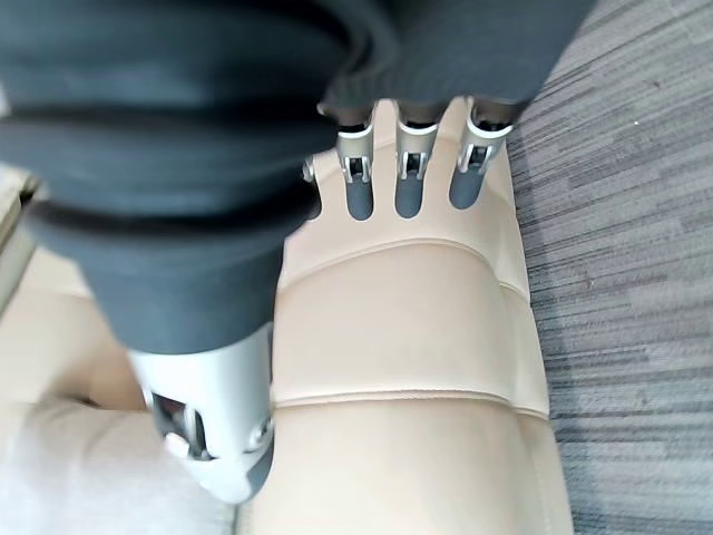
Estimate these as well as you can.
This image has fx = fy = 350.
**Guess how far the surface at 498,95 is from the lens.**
It's roughly 0.081 meters from the lens.

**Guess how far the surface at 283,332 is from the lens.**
It's roughly 0.515 meters from the lens.

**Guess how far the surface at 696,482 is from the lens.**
It's roughly 0.464 meters from the lens.

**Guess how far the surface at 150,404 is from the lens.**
It's roughly 0.077 meters from the lens.

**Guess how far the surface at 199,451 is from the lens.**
It's roughly 0.084 meters from the lens.

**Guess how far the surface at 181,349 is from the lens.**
It's roughly 0.064 meters from the lens.

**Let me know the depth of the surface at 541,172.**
The surface at 541,172 sits about 0.764 meters away.

